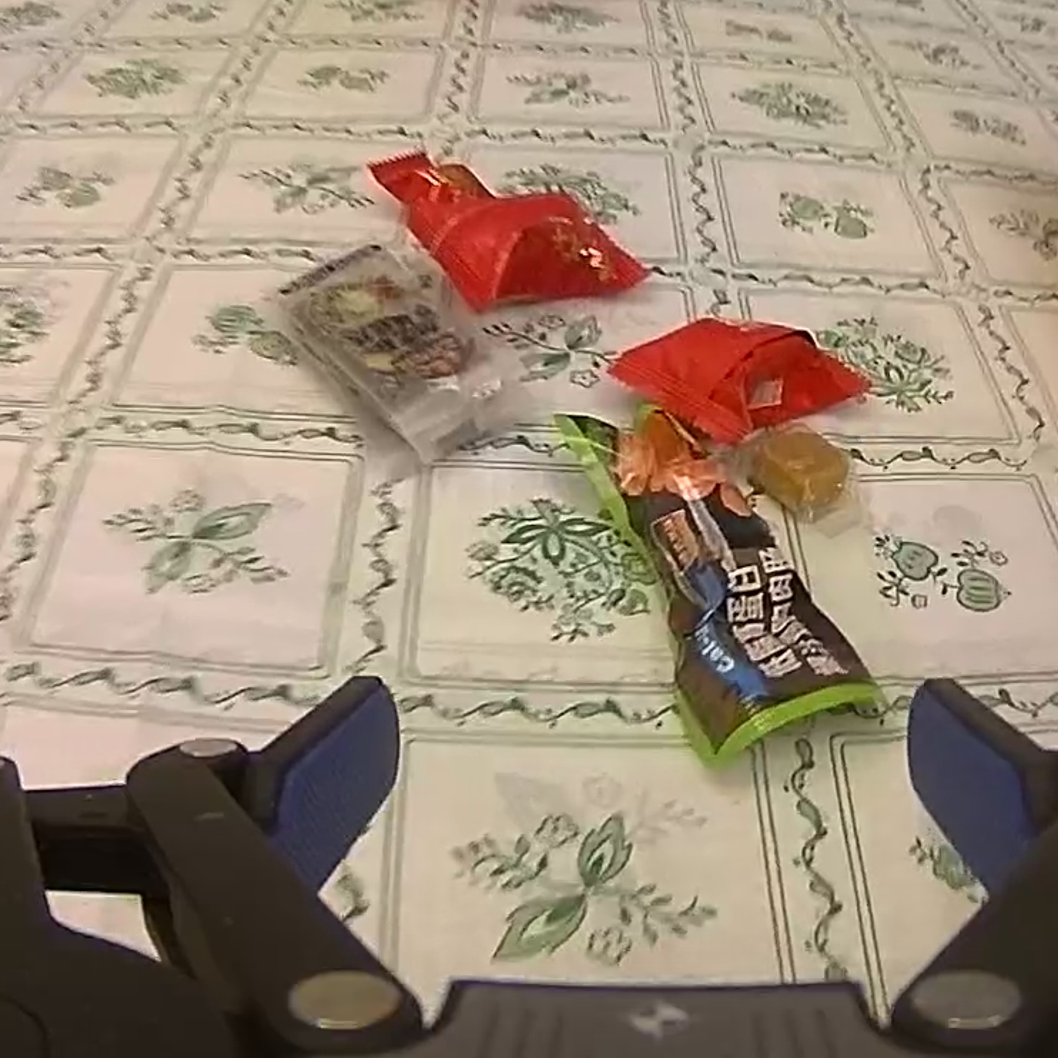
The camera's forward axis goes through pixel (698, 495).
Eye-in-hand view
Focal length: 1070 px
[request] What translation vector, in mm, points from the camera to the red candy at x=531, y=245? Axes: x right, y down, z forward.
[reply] [-39, -59, 326]
